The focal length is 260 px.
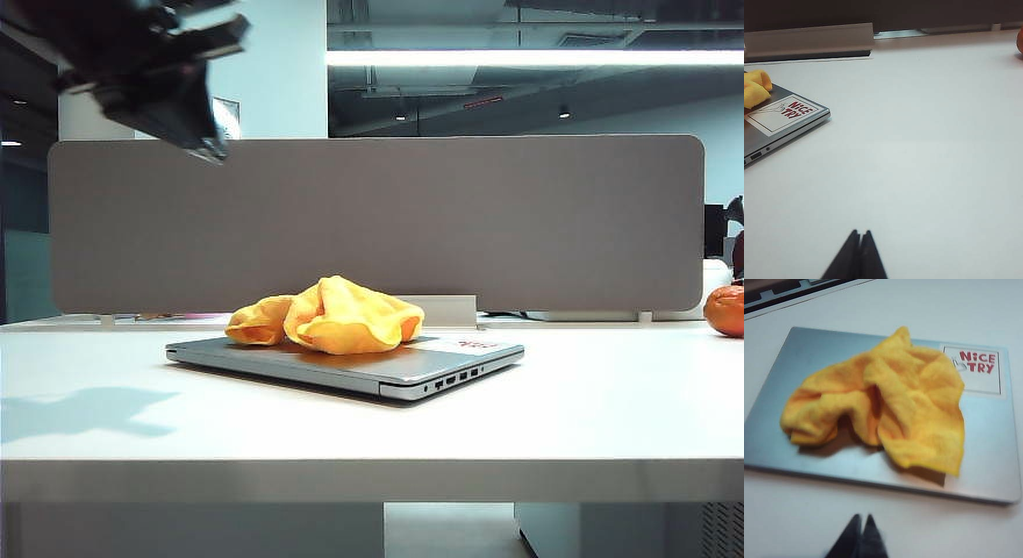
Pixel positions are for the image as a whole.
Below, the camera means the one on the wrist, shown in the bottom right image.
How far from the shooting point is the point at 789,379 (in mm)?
357

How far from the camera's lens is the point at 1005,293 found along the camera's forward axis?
1.537 ft

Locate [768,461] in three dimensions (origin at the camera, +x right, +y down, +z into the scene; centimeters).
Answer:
(-12.8, 4.8, 29.9)

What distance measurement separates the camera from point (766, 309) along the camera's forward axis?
18.32 inches

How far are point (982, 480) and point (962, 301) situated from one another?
1.072 ft

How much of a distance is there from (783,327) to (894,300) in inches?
7.68

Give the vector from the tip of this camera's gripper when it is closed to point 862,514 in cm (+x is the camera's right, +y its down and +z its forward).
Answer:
(-1.5, 6.6, 19.2)

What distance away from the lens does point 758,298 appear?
481 millimetres

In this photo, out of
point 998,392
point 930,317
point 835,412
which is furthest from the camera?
point 930,317

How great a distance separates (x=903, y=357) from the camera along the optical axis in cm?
29.8

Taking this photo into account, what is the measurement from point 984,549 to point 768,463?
24.7 cm

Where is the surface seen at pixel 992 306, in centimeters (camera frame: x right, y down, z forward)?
(18.7, -19.3, 45.2)

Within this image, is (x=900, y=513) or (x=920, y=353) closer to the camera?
(x=900, y=513)

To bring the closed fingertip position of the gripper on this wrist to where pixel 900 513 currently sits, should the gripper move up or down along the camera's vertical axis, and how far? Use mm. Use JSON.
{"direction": "down", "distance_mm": 64}

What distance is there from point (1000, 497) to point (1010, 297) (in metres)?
0.36

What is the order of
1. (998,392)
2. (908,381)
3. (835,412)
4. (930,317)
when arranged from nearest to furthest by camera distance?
(835,412)
(908,381)
(998,392)
(930,317)

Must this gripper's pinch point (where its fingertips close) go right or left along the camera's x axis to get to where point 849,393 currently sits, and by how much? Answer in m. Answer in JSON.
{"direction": "left", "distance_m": 0.030}

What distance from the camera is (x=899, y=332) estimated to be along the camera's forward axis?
0.34 metres

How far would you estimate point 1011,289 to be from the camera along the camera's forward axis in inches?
18.61

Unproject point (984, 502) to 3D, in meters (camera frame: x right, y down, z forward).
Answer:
(0.111, 0.092, 0.289)

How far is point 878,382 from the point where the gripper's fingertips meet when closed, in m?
0.18

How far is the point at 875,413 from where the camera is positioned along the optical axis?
30.0 cm

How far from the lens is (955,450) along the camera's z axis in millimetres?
265

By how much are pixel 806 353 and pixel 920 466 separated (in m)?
0.23

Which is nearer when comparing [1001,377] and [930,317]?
[1001,377]

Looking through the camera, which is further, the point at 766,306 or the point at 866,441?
the point at 766,306

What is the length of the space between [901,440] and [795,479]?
13.4 cm
